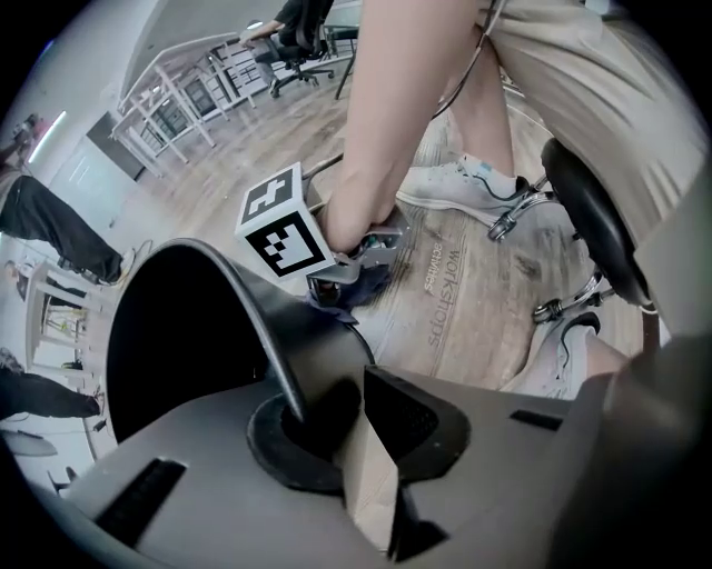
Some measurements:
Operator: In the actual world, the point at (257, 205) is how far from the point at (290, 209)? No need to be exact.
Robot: about 4 centimeters
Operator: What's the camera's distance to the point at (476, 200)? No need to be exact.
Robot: about 29 centimeters
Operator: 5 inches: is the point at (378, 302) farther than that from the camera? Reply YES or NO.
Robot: YES
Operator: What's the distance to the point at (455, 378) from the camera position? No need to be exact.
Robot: about 25 centimeters
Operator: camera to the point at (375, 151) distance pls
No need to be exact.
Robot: about 11 centimeters
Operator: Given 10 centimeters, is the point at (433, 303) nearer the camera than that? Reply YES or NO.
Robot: NO
